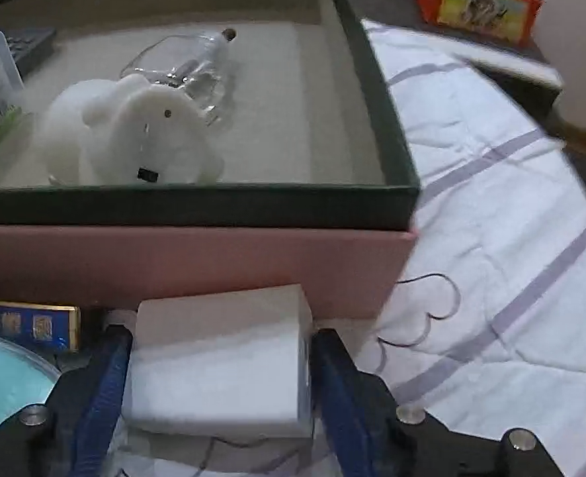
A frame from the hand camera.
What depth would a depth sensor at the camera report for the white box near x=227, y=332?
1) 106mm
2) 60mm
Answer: 1)
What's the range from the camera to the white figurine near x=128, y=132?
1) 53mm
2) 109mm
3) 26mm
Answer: 2)
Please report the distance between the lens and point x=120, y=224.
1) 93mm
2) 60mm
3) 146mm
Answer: 1)
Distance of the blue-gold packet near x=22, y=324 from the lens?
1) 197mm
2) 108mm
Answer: 2)
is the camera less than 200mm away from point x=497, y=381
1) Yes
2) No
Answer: 1)
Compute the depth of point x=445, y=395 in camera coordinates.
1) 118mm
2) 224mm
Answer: 1)
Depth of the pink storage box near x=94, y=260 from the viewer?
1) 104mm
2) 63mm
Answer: 1)
